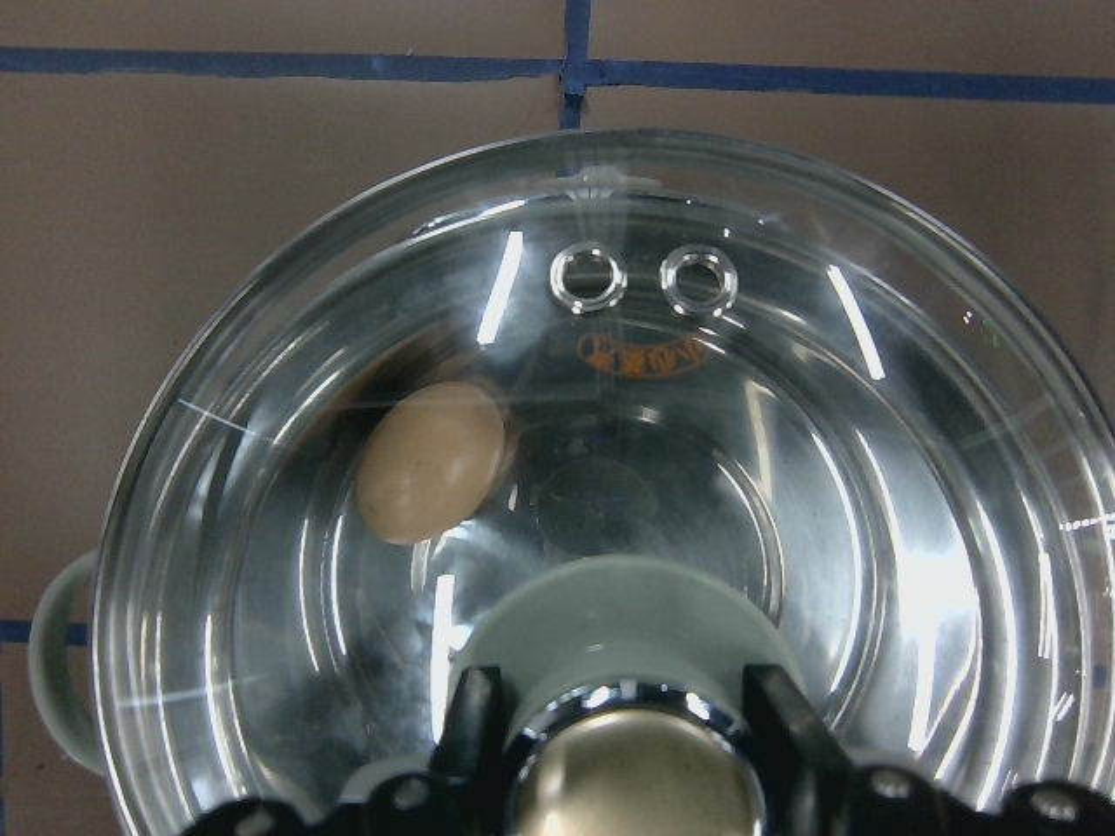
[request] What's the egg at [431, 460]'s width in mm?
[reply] 52 millimetres
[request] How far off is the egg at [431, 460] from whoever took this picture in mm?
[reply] 248 millimetres
